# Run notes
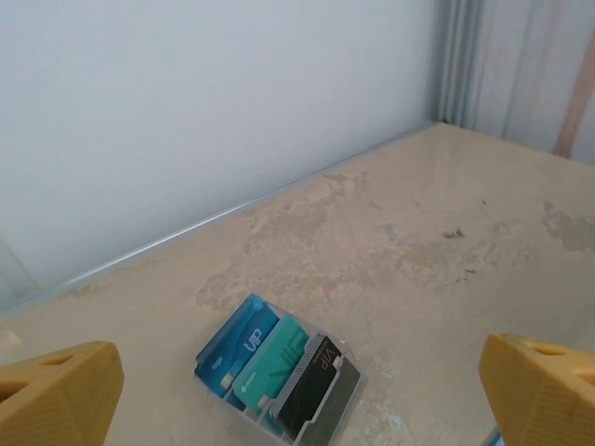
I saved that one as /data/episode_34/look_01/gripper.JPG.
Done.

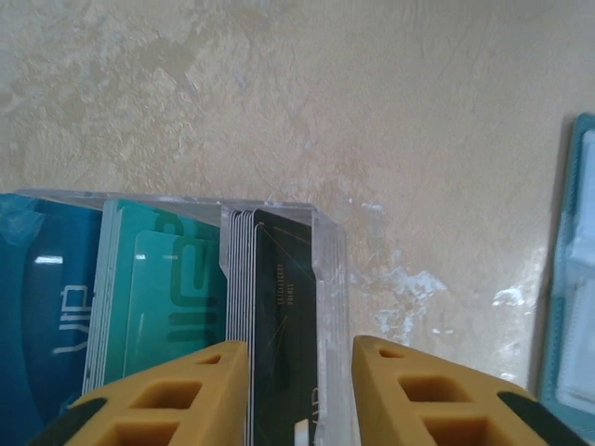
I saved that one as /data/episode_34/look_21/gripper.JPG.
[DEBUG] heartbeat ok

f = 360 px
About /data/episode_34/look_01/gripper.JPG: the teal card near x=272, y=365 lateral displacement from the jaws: Left: 21 mm.
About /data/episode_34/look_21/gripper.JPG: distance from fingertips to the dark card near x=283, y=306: 36 mm.
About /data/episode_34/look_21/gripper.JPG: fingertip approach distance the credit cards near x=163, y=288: 28 mm.
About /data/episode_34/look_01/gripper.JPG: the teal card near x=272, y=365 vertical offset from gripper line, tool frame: Down: 184 mm.
